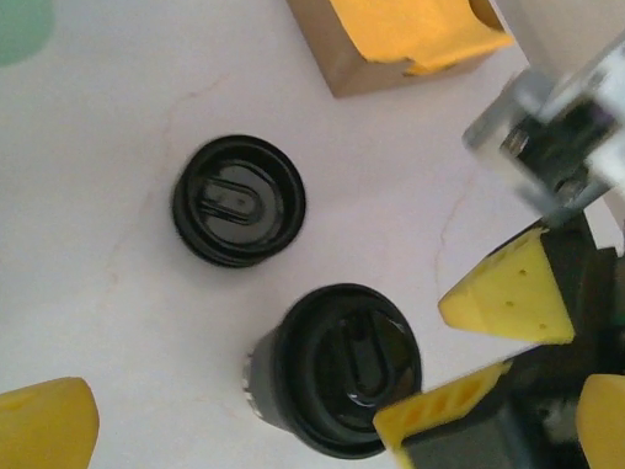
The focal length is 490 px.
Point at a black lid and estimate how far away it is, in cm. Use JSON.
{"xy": [238, 203], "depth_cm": 34.2}
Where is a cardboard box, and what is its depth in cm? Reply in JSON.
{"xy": [350, 75], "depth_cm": 43.1}
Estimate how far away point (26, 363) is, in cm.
28.4
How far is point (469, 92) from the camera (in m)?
0.548
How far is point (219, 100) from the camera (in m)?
0.402
